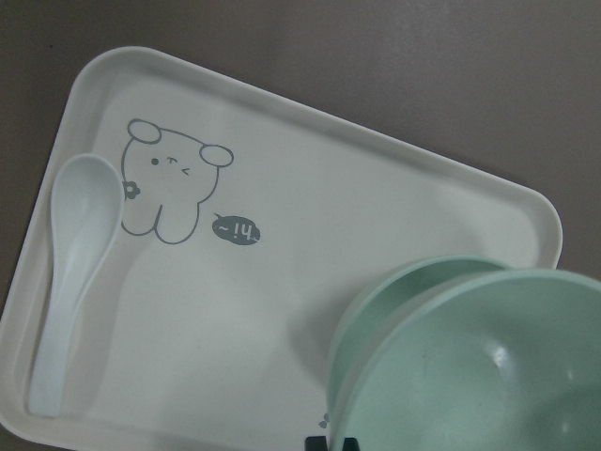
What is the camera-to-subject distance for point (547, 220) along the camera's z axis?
0.945 ft

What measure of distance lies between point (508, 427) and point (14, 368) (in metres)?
0.254

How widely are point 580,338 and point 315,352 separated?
0.144 metres

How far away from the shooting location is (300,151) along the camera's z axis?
261mm

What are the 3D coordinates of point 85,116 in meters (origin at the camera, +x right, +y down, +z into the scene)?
(-0.116, -0.060, 0.234)

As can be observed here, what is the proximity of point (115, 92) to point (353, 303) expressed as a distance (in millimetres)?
184

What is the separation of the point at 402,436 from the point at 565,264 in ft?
0.617

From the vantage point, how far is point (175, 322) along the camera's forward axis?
0.838 ft

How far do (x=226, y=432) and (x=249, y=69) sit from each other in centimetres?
21.7

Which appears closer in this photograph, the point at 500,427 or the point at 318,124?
the point at 500,427

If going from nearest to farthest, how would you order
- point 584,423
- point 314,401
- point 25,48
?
point 584,423 < point 25,48 < point 314,401

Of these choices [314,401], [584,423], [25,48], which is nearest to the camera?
[584,423]

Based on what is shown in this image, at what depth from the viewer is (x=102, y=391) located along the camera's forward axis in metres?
0.251

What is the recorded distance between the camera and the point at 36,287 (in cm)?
23.6

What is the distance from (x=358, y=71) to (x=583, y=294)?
169mm

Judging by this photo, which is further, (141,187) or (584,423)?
(141,187)

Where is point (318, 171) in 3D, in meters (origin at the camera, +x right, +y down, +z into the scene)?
(0.011, -0.034, 0.264)

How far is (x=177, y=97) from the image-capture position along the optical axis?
0.246 metres

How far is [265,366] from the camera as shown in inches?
10.54

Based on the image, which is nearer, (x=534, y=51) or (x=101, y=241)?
(x=101, y=241)

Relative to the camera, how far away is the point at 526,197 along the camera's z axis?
28.4cm

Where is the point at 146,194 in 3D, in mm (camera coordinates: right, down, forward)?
(-87, -19, 247)

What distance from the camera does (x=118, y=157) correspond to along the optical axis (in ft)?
0.795
